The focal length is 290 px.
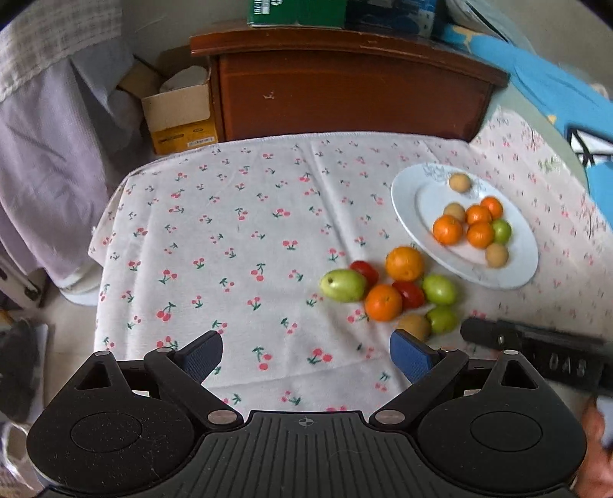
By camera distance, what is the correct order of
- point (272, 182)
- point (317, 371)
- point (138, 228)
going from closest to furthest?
1. point (317, 371)
2. point (138, 228)
3. point (272, 182)

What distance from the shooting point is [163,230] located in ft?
0.883

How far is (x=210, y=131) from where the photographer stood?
0.483 m

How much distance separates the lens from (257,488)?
39 millimetres

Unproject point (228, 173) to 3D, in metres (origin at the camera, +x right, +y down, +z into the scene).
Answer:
(-0.098, -0.113, 0.333)

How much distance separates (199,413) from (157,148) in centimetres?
55.4

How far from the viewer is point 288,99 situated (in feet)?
1.120

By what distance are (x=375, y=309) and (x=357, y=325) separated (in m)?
0.021

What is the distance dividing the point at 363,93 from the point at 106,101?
40.3 centimetres

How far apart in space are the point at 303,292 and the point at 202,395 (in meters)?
0.171

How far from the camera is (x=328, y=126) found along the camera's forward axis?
38.7cm

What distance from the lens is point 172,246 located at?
257 millimetres

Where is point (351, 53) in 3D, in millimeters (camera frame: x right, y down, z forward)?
(58, -275, 294)

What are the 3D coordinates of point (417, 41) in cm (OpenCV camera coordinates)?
(15.4, -31.1, 28.7)

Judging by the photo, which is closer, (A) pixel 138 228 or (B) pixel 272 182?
(A) pixel 138 228

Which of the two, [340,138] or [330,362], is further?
[340,138]

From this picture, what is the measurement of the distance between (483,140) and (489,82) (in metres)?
0.110

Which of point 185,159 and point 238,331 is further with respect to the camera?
point 185,159

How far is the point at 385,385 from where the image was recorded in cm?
19.1

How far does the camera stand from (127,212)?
28.5 cm

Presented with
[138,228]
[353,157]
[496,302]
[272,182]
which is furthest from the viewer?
[353,157]

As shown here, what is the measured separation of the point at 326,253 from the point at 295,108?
22.7cm

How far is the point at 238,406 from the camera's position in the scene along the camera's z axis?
17.6 centimetres
